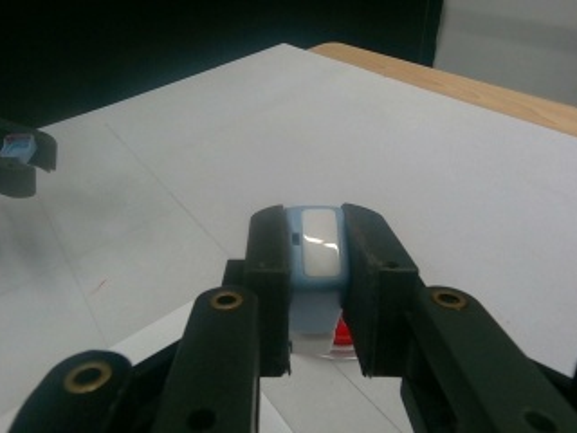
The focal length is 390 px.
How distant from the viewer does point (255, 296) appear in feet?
0.23

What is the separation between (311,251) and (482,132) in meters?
0.33

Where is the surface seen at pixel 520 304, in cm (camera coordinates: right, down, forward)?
(12.9, 4.9, 22.1)

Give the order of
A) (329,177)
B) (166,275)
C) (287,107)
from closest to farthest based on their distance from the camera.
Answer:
(166,275)
(329,177)
(287,107)

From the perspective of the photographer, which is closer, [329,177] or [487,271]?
[487,271]

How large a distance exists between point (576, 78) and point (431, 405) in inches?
67.85

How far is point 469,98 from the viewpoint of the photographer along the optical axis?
0.45m

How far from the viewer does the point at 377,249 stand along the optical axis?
8.0cm

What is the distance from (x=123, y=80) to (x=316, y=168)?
445mm

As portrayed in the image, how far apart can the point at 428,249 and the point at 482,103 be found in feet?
0.86

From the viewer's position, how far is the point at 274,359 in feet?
0.26

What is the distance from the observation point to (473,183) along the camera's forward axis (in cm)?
30.5

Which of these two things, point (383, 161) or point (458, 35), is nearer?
point (383, 161)

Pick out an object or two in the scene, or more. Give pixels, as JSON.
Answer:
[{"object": "red dish", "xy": [341, 340]}]

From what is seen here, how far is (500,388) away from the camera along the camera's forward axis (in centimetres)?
5.1

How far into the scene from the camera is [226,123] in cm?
41.4

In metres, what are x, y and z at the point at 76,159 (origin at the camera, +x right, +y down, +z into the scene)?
(-0.211, -0.057, 0.384)

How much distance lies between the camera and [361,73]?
0.48 m
